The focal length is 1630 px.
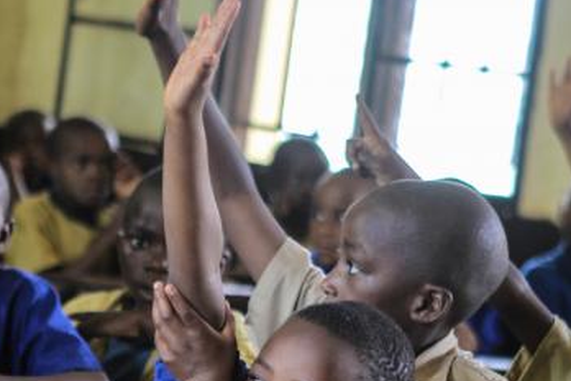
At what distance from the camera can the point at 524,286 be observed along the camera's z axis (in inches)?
109

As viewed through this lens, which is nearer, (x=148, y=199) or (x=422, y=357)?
(x=422, y=357)

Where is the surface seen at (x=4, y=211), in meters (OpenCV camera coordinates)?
(-0.53, 0.04, 3.09)

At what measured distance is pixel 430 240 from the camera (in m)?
2.28

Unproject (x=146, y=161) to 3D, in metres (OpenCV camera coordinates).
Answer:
(-0.67, -0.14, 7.87)

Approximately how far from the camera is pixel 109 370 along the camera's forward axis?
3.36 meters

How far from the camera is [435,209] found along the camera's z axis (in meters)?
2.29

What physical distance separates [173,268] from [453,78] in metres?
5.20

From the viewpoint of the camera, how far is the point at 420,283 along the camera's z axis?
2269 millimetres

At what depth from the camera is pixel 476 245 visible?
7.63 ft

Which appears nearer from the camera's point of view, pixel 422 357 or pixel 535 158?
pixel 422 357

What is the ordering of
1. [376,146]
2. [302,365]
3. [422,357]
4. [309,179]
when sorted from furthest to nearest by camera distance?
[309,179] > [376,146] > [422,357] > [302,365]

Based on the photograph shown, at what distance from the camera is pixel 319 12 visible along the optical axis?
24.0 ft

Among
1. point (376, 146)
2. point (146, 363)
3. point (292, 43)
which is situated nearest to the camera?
point (376, 146)

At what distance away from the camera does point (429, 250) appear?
7.45ft

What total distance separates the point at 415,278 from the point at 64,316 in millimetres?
953

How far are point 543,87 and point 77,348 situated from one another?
4172mm

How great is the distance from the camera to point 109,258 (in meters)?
5.47

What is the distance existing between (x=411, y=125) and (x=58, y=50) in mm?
2361

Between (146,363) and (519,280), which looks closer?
(519,280)

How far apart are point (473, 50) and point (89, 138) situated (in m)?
1.79

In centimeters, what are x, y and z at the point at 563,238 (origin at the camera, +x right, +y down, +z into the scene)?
(97, 17, 568)

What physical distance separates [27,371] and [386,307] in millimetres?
944
